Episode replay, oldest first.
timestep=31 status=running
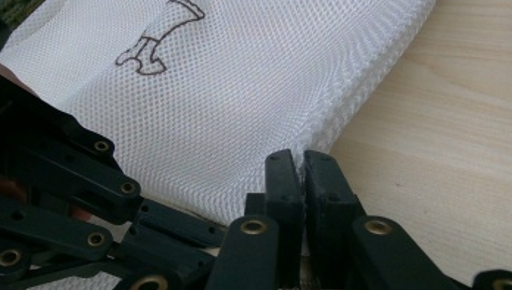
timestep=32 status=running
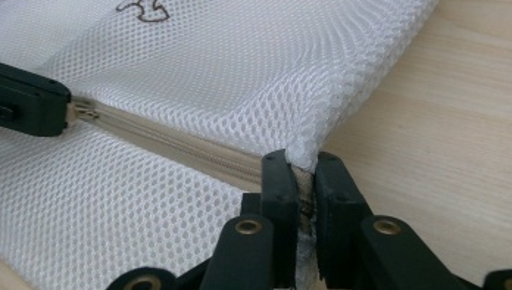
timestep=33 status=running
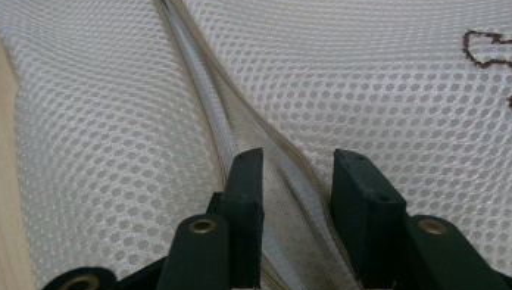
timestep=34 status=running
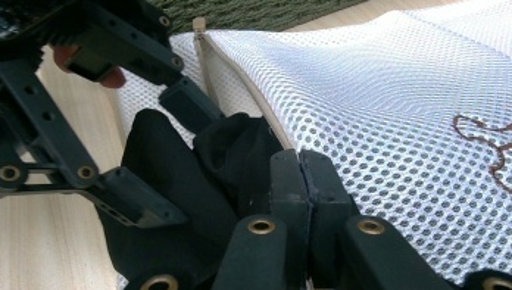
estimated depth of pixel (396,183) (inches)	5.3
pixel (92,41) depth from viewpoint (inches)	5.7
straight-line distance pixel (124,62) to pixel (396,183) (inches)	5.5
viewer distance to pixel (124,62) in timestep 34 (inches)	6.3
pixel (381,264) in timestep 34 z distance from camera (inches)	2.3
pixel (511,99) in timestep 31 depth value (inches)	6.3
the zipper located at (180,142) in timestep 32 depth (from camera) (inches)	6.3
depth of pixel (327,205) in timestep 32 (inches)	3.0
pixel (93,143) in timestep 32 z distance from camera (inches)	6.9
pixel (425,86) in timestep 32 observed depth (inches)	6.3
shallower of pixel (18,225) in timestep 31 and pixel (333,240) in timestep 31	pixel (333,240) in timestep 31
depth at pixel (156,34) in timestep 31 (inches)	9.4
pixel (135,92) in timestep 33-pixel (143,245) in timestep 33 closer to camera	pixel (143,245) in timestep 33
